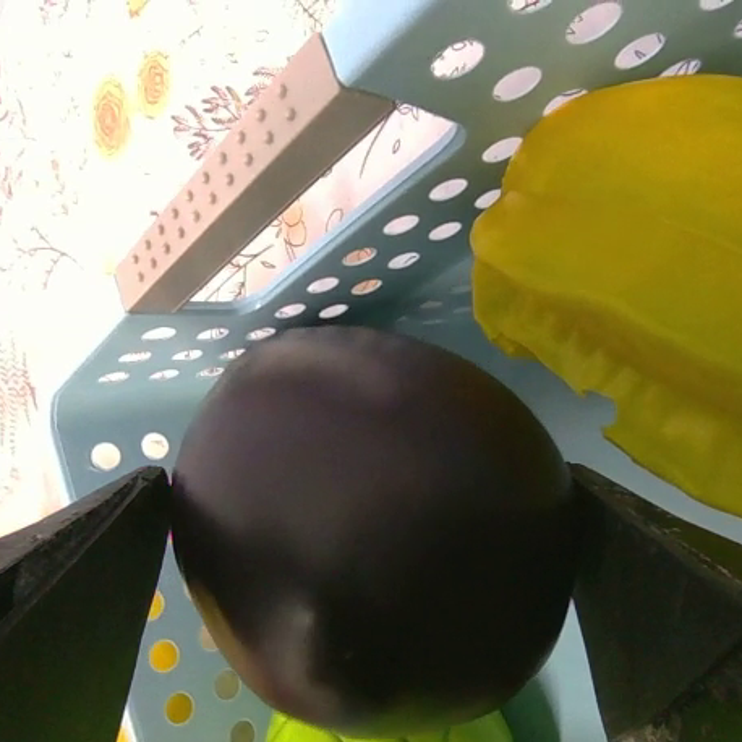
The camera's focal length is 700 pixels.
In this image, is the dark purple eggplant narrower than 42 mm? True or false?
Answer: False
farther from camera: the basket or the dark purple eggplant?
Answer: Between the basket and the dark purple eggplant, the object deeper in the scene is the basket.
